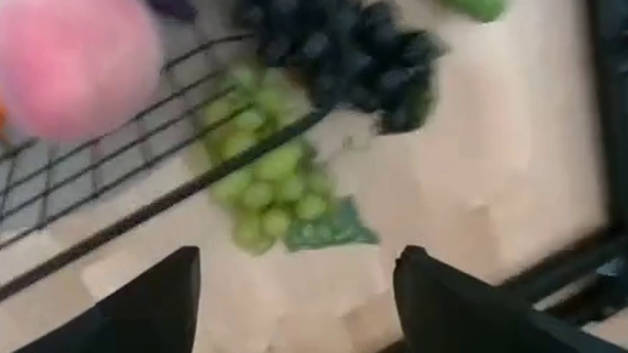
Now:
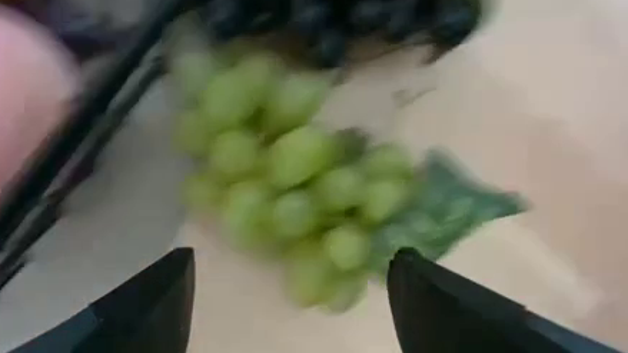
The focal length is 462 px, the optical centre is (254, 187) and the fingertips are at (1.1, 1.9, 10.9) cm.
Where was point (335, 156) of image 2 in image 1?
[296, 168]
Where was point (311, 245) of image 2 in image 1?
[257, 214]
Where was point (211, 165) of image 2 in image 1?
[224, 149]
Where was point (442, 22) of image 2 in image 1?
[396, 117]
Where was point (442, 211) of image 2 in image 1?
[338, 229]
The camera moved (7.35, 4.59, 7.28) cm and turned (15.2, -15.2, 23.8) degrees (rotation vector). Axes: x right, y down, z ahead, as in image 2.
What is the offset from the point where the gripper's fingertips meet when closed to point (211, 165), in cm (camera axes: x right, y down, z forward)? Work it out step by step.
In image 1: (224, 149)
Lens distortion: small
With the camera's turn undone = (224, 149) rotated by (-15.2, 15.2, -23.8) degrees = (358, 260)
Disparity in x = 358 - 211 = 147 px
Pixels from centre = 358 - 254 = 104 px
Depth = (focal length · move right - pixels from centre · move ahead) / disparity = (462 · 7.35 - 104 · 7.28) / 147 = (3395.7 - 757.12) / 147 = 2638.58 / 147 = 17.9 cm
Right of the camera = (x - centre x) · depth / focal length = (211 - 254) · 17.9 / 462 = -1.7 cm
Down from the camera = (y - centre y) · depth / focal length = (165 - 187) · 17.9 / 462 = -0.9 cm
From the fingertips = (right, down, depth) - fingertips = (-1.7, -0.9, 17.9) - (1.1, 1.9, 10.9) = (-2.8, -2.8, 7.0) cm
Between the fingers? no
